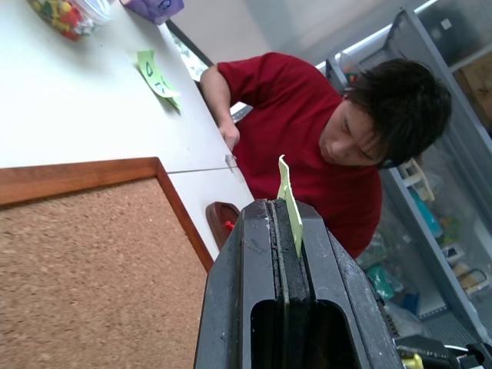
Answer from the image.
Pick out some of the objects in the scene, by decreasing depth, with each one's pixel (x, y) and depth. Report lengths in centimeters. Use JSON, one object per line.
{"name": "green sticky note", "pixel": [153, 76], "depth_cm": 45.1}
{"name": "cork board", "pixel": [110, 277], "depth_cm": 17.7}
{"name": "green sticky note", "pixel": [285, 190], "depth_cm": 9.1}

